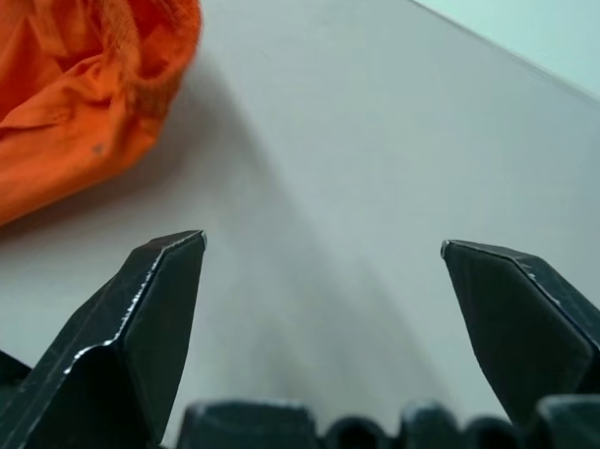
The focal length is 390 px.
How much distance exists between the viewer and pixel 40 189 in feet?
0.630

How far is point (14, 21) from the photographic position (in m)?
0.229

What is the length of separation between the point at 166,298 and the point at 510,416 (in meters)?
0.068

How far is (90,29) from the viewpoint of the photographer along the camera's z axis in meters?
0.226

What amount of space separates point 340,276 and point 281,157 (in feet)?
0.281

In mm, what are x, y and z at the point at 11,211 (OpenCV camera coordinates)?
(-139, -6, 187)

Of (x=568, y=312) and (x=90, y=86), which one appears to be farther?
(x=90, y=86)

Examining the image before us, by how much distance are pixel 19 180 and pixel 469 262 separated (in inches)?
8.22

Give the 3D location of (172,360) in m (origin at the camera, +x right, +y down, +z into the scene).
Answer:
(-0.024, 0.026, 0.074)

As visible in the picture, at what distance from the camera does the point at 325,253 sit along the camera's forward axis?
23.7 centimetres

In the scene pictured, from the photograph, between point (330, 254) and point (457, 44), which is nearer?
point (330, 254)

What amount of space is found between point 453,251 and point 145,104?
0.512ft

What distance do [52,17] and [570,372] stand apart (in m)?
0.287

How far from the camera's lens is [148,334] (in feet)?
0.208

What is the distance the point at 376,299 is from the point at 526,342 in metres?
0.160

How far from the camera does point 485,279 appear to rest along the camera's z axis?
8.3cm

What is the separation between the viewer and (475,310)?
0.088 m

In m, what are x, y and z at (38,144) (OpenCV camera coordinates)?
(-0.138, -0.042, 0.204)

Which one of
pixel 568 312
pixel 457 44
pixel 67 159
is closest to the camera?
pixel 568 312

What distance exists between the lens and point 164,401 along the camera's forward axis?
70mm

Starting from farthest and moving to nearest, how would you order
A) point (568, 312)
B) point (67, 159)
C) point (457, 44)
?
point (457, 44) > point (67, 159) > point (568, 312)

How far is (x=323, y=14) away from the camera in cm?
32.1

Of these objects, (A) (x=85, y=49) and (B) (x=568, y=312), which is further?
(A) (x=85, y=49)
